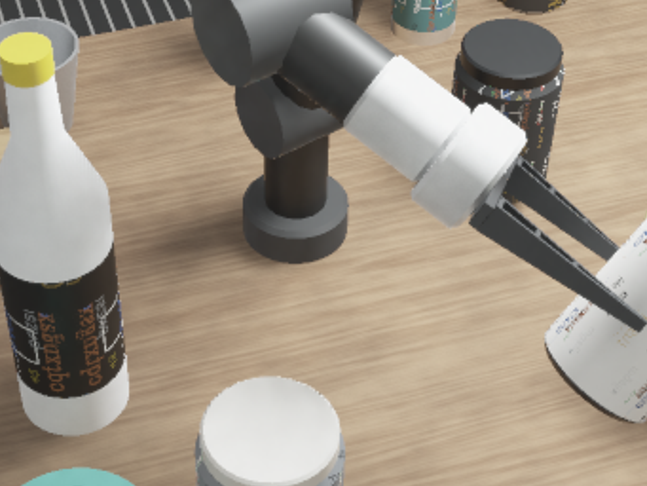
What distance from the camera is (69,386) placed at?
928 millimetres

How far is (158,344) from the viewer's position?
40.42 inches

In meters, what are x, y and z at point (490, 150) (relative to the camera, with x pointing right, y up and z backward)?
(0.090, 0.050, -0.757)

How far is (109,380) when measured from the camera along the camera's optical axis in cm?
94.5

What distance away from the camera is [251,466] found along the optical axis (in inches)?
30.60

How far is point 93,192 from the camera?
2.783 feet

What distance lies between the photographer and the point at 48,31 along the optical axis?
118.7 cm

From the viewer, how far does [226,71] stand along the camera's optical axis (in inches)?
31.02

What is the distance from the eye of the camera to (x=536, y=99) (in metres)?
1.069

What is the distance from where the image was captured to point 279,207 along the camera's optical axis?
107.3cm
